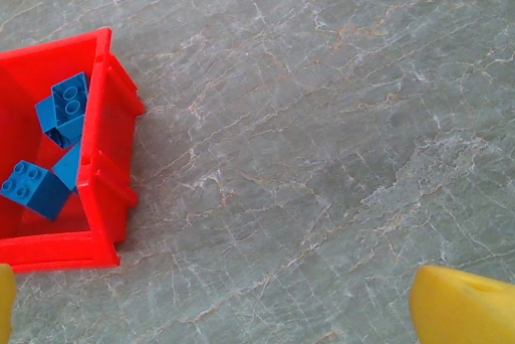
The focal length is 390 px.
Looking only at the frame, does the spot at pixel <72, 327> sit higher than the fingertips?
No.
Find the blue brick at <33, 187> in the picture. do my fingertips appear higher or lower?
In the picture, the fingertips appear lower than the blue brick at <33, 187>.
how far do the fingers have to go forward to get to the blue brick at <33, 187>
18.9 centimeters along the approach axis.
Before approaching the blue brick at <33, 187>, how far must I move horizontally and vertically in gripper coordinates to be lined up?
You'd move 14.1 centimeters left and 9.7 centimeters down.
